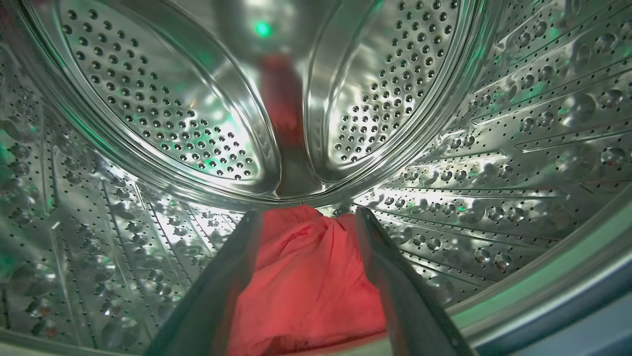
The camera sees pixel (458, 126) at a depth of 10 inches.
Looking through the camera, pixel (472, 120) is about 9 inches away.
